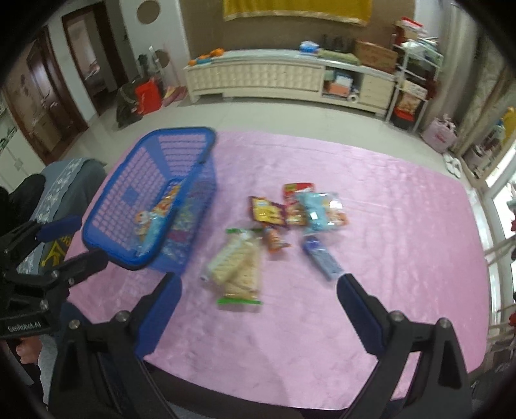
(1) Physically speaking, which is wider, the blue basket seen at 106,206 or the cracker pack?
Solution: The blue basket
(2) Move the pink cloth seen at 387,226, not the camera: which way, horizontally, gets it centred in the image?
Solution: Left
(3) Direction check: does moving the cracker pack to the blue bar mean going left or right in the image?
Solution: Right
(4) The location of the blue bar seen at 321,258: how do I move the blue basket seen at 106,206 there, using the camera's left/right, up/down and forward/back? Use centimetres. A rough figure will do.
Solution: 34 centimetres right, 8 centimetres down, 2 centimetres forward
